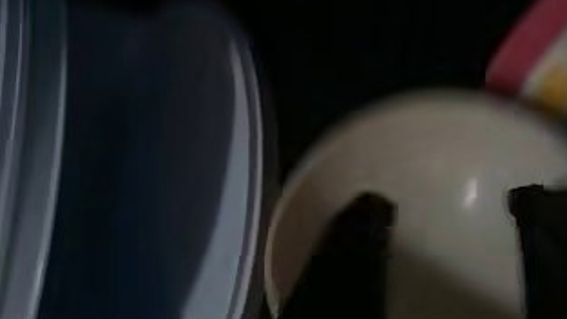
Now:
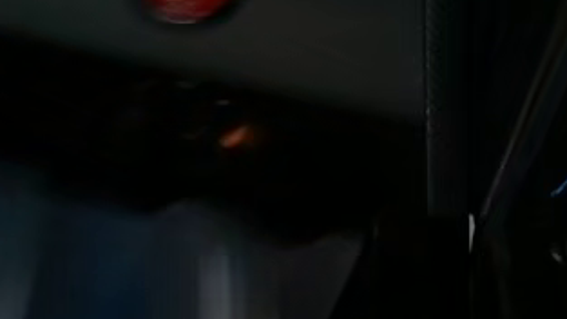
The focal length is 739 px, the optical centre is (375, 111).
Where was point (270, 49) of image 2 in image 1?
out of view
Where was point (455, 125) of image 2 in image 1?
moved
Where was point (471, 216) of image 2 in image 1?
on the gripper
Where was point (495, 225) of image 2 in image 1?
on the gripper
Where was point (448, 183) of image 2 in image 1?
on the gripper
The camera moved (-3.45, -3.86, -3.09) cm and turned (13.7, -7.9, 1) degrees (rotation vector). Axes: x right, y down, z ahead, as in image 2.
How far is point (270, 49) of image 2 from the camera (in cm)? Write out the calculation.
In image 1: out of view, so can't triangulate
Estimated depth ≈ 33.0 cm
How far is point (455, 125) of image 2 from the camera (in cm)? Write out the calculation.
In image 1: it moved, so can't triangulate
Estimated depth ≈ 9.8 cm
